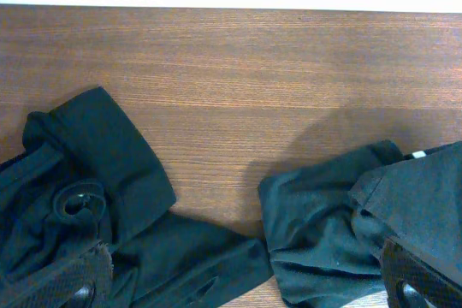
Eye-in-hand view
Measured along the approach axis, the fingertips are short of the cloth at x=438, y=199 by 5in.
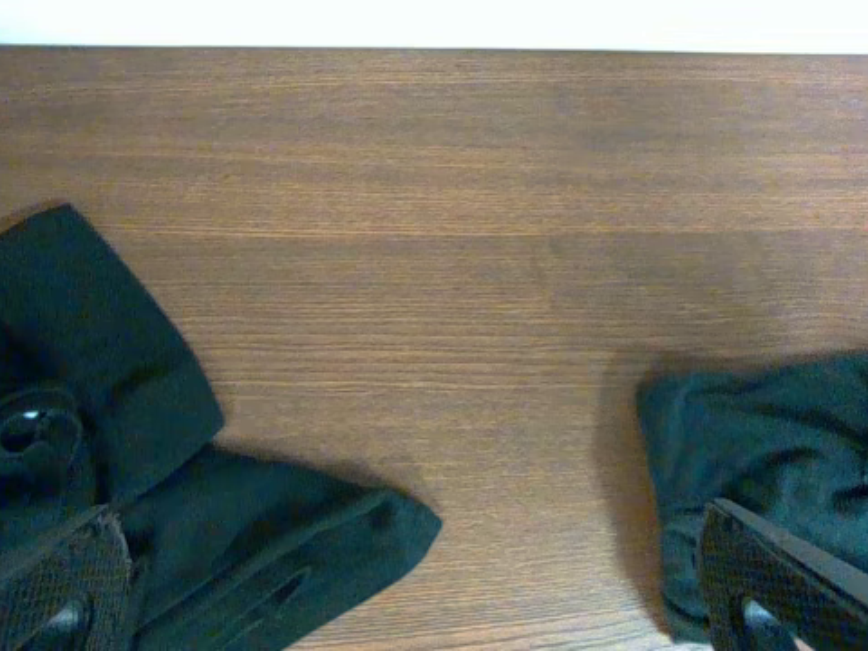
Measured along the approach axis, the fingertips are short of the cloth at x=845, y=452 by 8in.
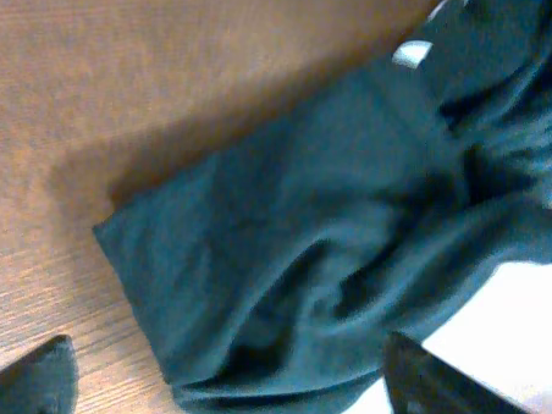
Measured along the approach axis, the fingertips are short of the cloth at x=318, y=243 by 3in.
